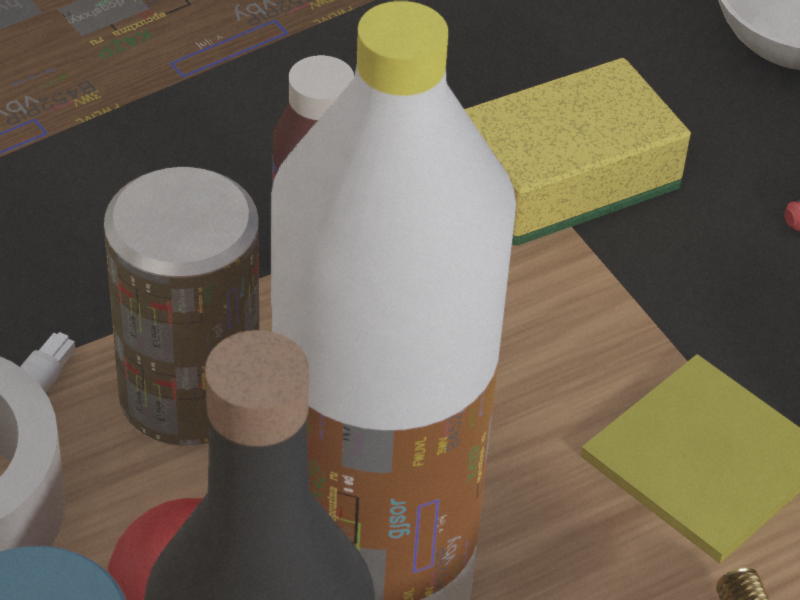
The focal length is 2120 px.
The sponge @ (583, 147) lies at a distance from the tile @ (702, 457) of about 18 cm.
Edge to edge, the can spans 6 cm.
